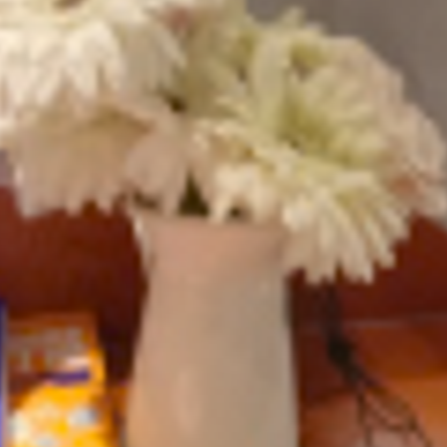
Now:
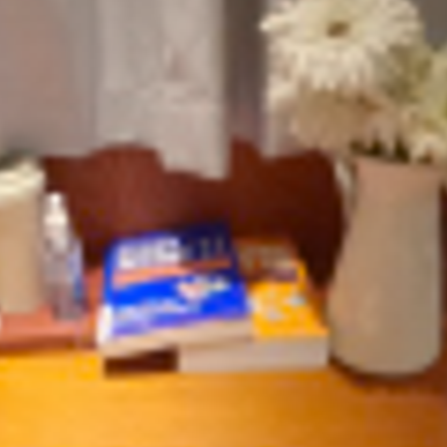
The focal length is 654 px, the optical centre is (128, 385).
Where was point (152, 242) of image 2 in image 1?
out of view
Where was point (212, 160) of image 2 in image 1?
out of view
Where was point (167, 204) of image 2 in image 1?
out of view
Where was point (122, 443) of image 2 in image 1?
out of view
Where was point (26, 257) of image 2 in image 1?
out of view
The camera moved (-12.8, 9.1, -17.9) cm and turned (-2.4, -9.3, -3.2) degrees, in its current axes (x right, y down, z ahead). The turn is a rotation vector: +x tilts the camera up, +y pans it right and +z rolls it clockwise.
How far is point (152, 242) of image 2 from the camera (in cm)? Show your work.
Match in image 1: out of view, so can't triangulate
Depth ~ 75.0 cm
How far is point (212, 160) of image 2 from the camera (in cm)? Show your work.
Match in image 1: out of view, so can't triangulate
Depth ~ 54.9 cm
